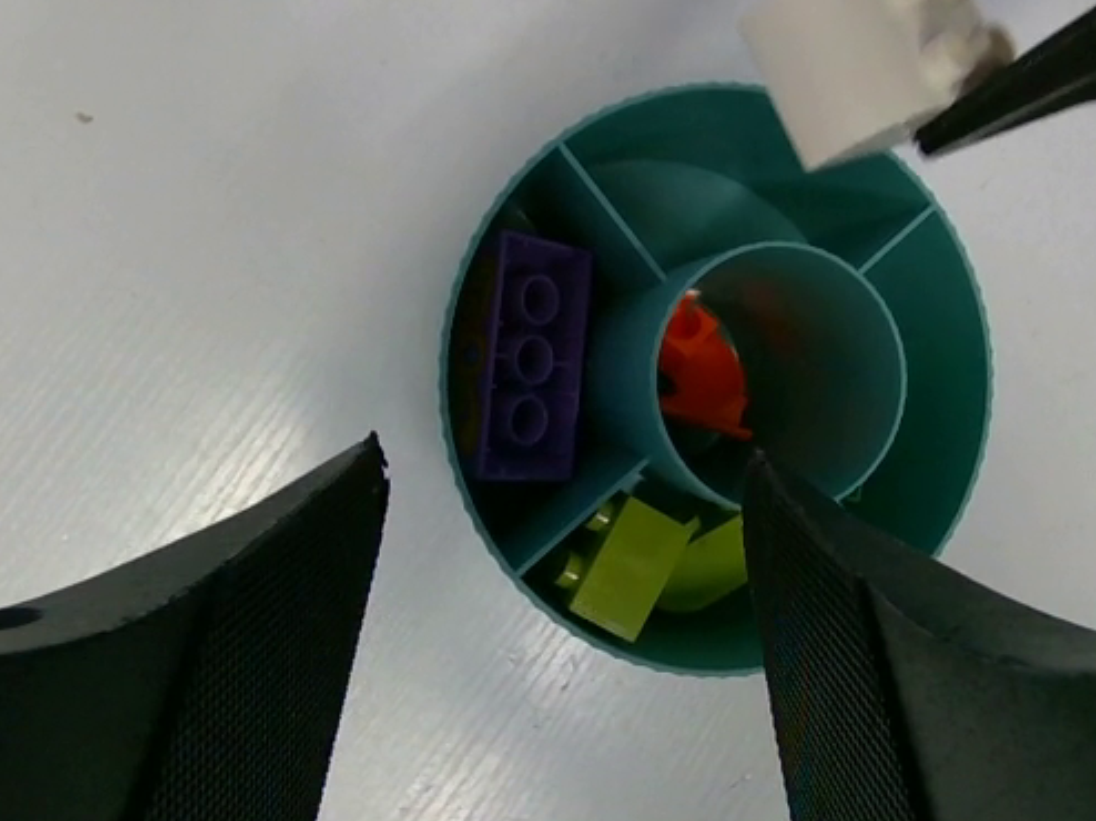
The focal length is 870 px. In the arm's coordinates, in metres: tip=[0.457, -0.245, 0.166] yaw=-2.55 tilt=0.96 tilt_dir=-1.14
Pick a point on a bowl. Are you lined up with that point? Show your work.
Bowl: pixel (928, 242)
Spot straight below the gripper: (507, 443)
Gap right in the image ≈ 0.115 m
Gap up in the image ≈ 0.056 m
Image right, in the arm's axes = (cos(yaw), sin(yaw)) = (cos(-2.55), sin(-2.55)) = (-0.830, -0.558)
Image up, in the arm's axes = (-sin(yaw), cos(yaw)) = (0.558, -0.830)
Move = gap right × image right + gap up × image up = 0.115 × (-0.830, -0.558) + 0.056 × (0.558, -0.830) = (-0.064, -0.111) m
New position = tip + move = (0.457, -0.245) + (-0.064, -0.111) = (0.393, -0.356) m
Length of the move = √((-0.064)² + (-0.111)²) = 0.128 m
Lined up (within 0.02 m)? 0.128 ≥ 0.02, so no
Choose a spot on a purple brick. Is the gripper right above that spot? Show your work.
Purple brick: pixel (533, 356)
Spot straight below the gripper: (507, 443)
Gap right in the image ≈ 0.008 m
Gap up in the image ≈ 0.024 m
Image right, in the arm's axes = (cos(yaw), sin(yaw)) = (cos(-2.55), sin(-2.55)) = (-0.830, -0.558)
Image up, in the arm's axes = (-sin(yaw), cos(yaw)) = (0.558, -0.830)
Move = gap right × image right + gap up × image up = 0.008 × (-0.830, -0.558) + 0.024 × (0.558, -0.830) = (0.007, -0.024) m
New position = tip + move = (0.457, -0.245) + (0.007, -0.024) = (0.464, -0.269) m
Length of the move = √(0.007² + (-0.024)²) = 0.025 m
Lined up (within 0.02 m)? 0.025 ≥ 0.02, so no
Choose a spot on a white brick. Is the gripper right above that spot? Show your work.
White brick: pixel (875, 54)
Spot straight below the gripper: (507, 443)
Gap right in the image ≈ 0.055 m
Gap up in the image ≈ 0.073 m
Image right, in the arm's axes = (cos(yaw), sin(yaw)) = (cos(-2.55), sin(-2.55)) = (-0.830, -0.558)
Image up, in the arm's axes = (-sin(yaw), cos(yaw)) = (0.558, -0.830)
Move = gap right × image right + gap up × image up = 0.055 × (-0.830, -0.558) + 0.073 × (0.558, -0.830) = (-0.005, -0.091) m
New position = tip + move = (0.457, -0.245) + (-0.005, -0.091) = (0.452, -0.336) m
Length of the move = √((-0.005)² + (-0.091)²) = 0.091 m
Lined up (within 0.02 m)? 0.091 ≥ 0.02, so no
